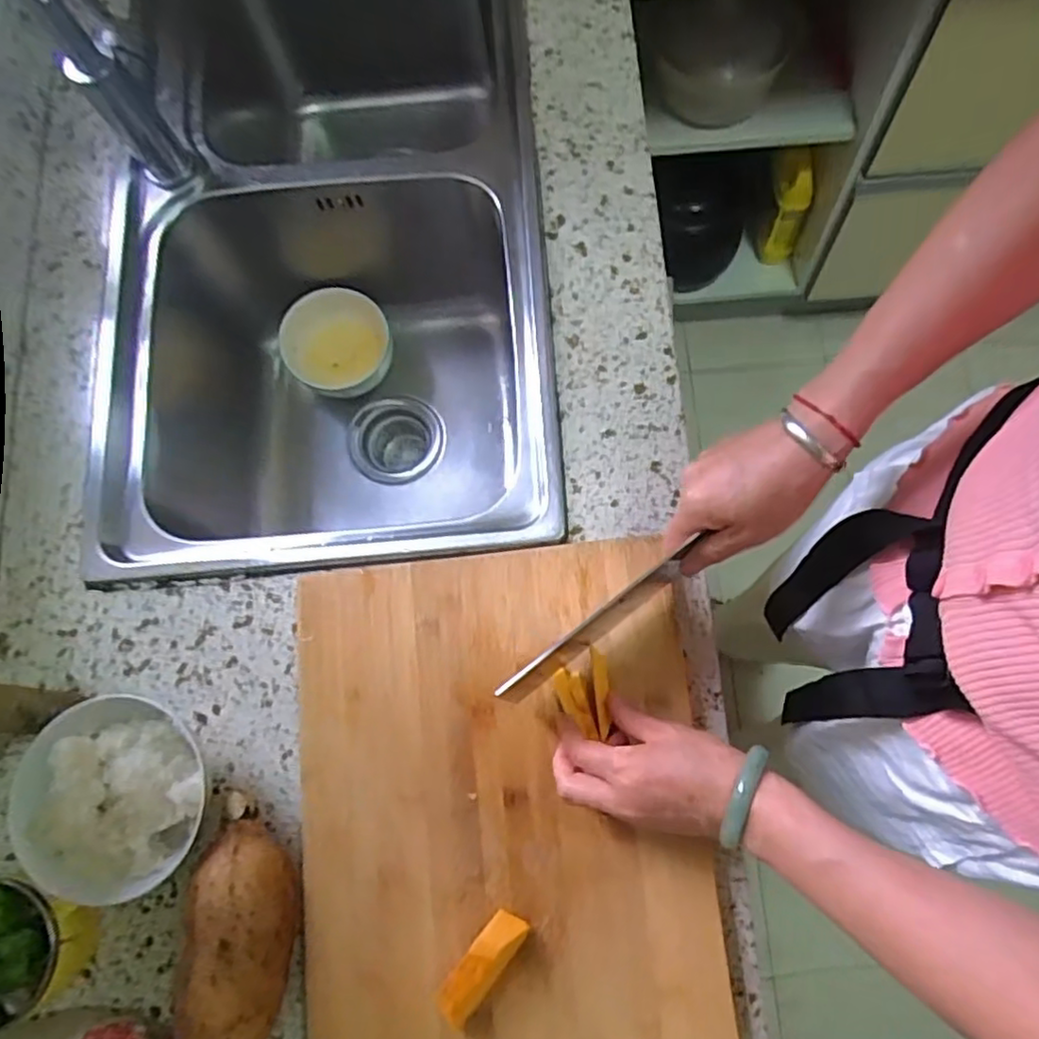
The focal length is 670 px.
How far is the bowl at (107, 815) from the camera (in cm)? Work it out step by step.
Endpoints: (107, 695), (107, 908)
Actual span ≈ 15.2 cm
Span in the image = 908 − 695 = 213 px
Distance = focal length × actual span / span in the image = 670 × 15.2 / 213 = 47.8 cm
